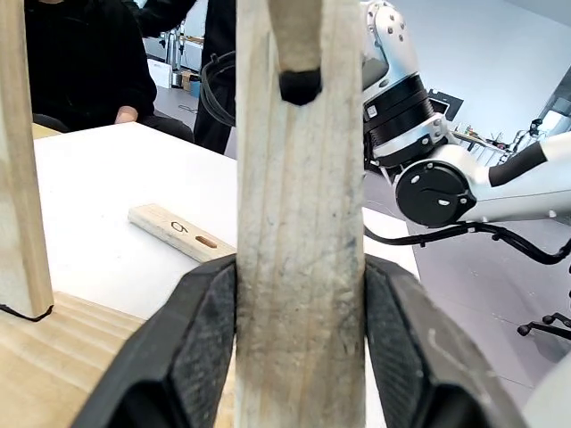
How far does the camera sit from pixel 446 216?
10.48 inches

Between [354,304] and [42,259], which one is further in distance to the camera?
[42,259]

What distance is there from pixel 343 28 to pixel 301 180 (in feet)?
0.150

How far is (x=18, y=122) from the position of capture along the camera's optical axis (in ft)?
0.493

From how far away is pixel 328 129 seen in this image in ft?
0.264

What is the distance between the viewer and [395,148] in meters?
0.268

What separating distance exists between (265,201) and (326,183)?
0.064ft

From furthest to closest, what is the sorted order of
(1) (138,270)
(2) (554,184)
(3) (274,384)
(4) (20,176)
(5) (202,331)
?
(1) (138,270), (2) (554,184), (4) (20,176), (3) (274,384), (5) (202,331)

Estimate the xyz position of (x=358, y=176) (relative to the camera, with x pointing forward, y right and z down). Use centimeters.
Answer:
(8.2, 2.0, -1.7)

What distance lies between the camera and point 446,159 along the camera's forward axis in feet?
0.836

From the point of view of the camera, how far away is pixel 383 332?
7.0 centimetres

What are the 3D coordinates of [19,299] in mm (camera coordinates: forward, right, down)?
(188, -194, 45)

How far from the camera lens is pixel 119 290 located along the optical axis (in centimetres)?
27.5

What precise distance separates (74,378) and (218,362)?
6.80 inches

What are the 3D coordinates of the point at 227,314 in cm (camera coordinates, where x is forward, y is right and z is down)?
(7.9, -1.9, 2.3)

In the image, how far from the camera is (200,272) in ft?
0.249

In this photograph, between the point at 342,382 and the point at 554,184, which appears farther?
the point at 554,184

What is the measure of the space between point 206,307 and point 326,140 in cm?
5.7

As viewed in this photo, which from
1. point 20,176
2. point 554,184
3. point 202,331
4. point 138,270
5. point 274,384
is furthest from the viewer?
point 138,270

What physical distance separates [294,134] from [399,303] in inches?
2.18

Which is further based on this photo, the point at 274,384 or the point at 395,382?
the point at 274,384

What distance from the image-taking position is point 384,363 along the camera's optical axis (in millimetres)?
69
